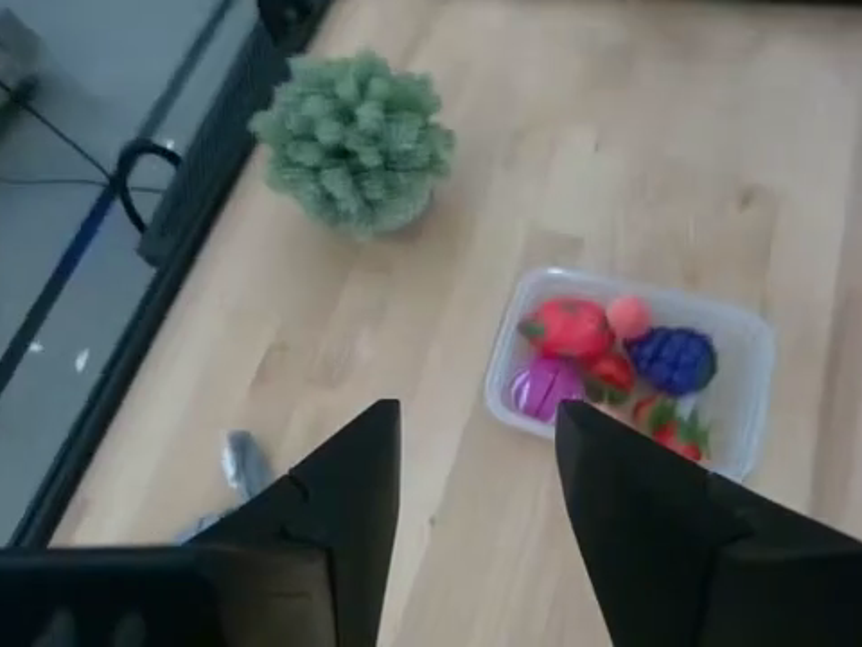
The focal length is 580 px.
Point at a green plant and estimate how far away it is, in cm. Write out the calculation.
Pixel: (351, 133)
Opposite edges: (278, 88), (432, 185)
Size in pixels = √((432 − 278)² + (185 − 88)²) = 182 px
True size ≈ 13.3 cm
Distance from the camera = focal length × true size ÷ size in pixels = 580 × 13.3 ÷ 182 = 42.4 cm
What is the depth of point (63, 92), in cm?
200.4
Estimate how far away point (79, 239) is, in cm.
176.7
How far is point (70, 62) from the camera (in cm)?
205.8
